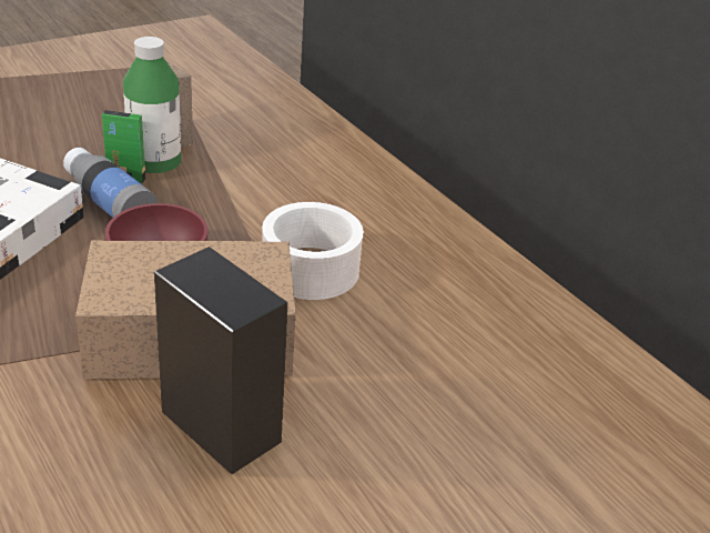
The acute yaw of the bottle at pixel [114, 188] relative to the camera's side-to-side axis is 47 degrees.
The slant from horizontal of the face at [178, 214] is 83 degrees.
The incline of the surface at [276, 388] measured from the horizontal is 90 degrees.
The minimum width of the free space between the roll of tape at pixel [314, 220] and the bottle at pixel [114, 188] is 124 mm.
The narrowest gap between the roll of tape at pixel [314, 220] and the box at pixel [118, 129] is 186 mm.
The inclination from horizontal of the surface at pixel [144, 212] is 83 degrees.
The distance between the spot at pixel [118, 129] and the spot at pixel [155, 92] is 55 mm.
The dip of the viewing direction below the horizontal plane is 36 degrees.
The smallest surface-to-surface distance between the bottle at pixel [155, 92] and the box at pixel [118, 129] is 13 mm.
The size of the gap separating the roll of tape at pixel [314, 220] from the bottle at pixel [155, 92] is 188 mm.
